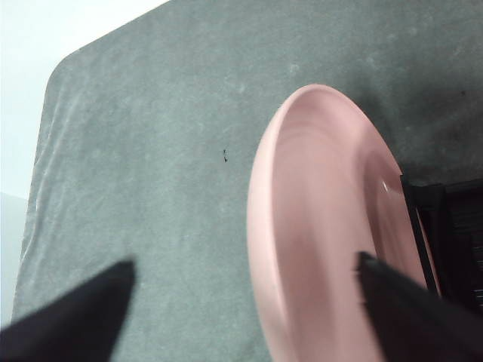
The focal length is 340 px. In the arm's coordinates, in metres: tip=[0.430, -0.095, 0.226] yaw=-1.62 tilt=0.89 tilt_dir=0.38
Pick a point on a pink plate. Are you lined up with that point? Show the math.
Pink plate: pixel (326, 199)
Spot straight below the gripper: (250, 263)
Error right in the picture: about 0.014 m
Error up in the picture: about 0.047 m
Picture right, in the arm's axes = (cos(yaw), sin(yaw)) = (cos(-1.62), sin(-1.62)) = (-0.049, -0.999)
Picture up, in the arm's axes = (-sin(yaw), cos(yaw)) = (0.999, -0.049)
Move = error right * picture right + error up * picture up = 0.014 * (-0.049, -0.999) + 0.047 * (0.999, -0.049) = (0.046, -0.016) m
New position = tip + move = (0.430, -0.095) + (0.046, -0.016) = (0.476, -0.111) m
Length of the move = sqrt(0.046^2 + (-0.016)^2) = 0.049 m
Lined up (within 0.02 m)? 0.049 >= 0.02, so no
